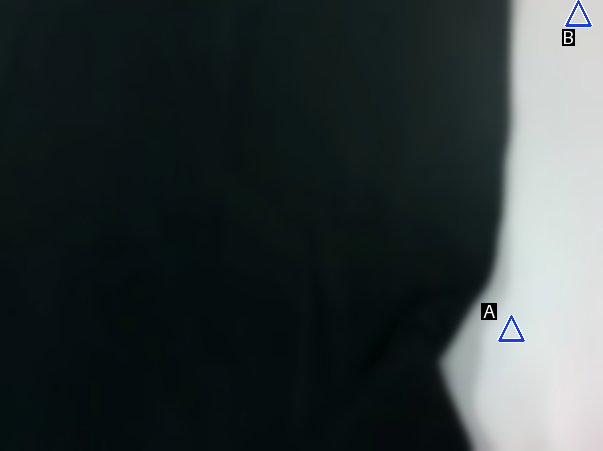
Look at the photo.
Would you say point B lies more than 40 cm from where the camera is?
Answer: No.
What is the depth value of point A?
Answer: Around 22 cm.
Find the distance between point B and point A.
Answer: Around 13 cm.
